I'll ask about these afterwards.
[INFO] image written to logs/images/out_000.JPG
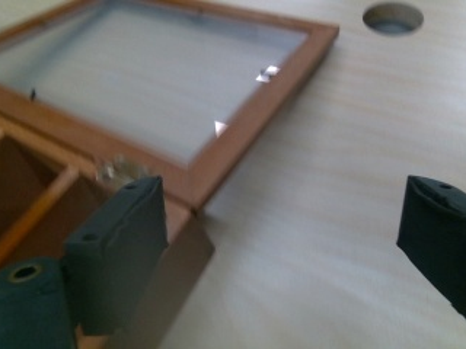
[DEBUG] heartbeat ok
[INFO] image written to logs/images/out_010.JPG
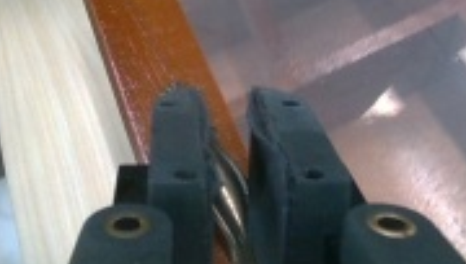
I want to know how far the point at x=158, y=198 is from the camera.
The point at x=158, y=198 sits about 83 millimeters away.

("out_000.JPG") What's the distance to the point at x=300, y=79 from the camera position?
Estimated at 209 millimeters.

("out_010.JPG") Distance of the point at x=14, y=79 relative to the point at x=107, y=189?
They're about 97 millimeters apart.

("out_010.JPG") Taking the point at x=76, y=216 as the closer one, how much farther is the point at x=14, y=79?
45 millimeters, approximately.

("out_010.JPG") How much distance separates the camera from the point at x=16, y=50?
Somewhere near 319 millimeters.

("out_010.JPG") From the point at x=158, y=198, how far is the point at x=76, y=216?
196 millimeters

